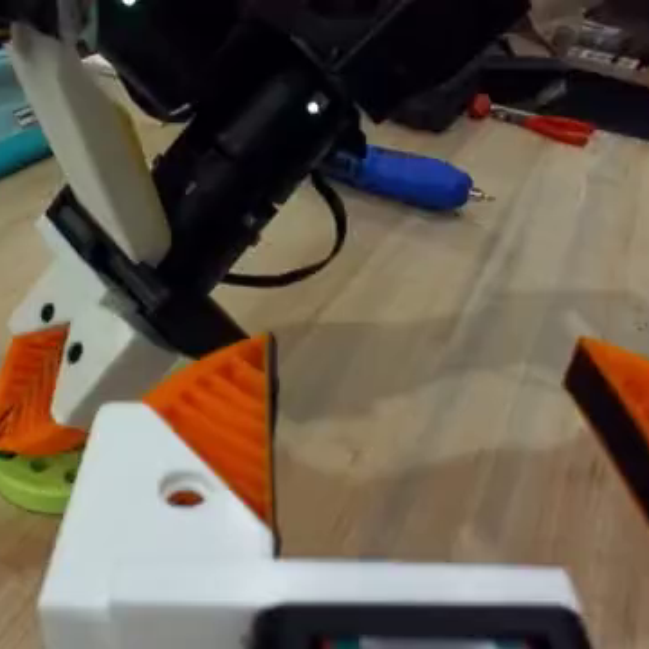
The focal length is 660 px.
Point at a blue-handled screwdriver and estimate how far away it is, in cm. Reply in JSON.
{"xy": [402, 177], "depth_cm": 62.4}
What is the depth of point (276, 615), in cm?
8.9
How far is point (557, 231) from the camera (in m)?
0.63
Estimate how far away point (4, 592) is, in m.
0.30
